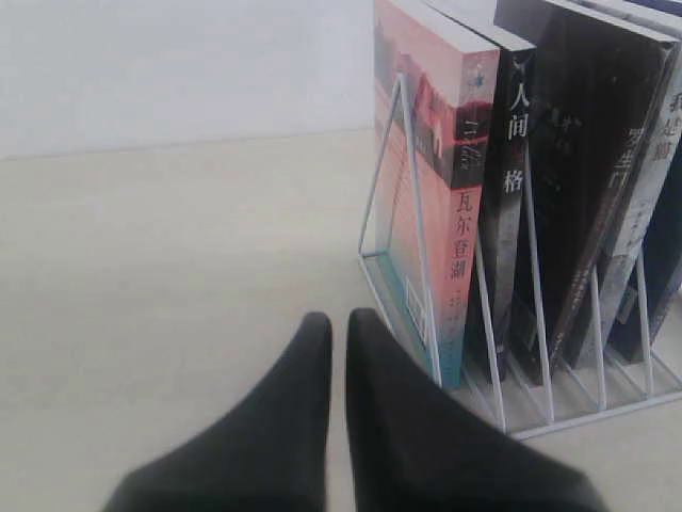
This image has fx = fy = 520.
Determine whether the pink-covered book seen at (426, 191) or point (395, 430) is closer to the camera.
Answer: That would be point (395, 430).
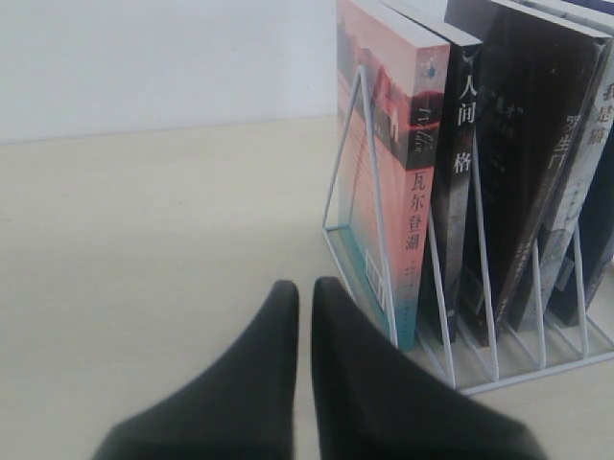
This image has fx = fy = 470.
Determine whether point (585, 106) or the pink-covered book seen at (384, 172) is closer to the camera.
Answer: That would be point (585, 106).
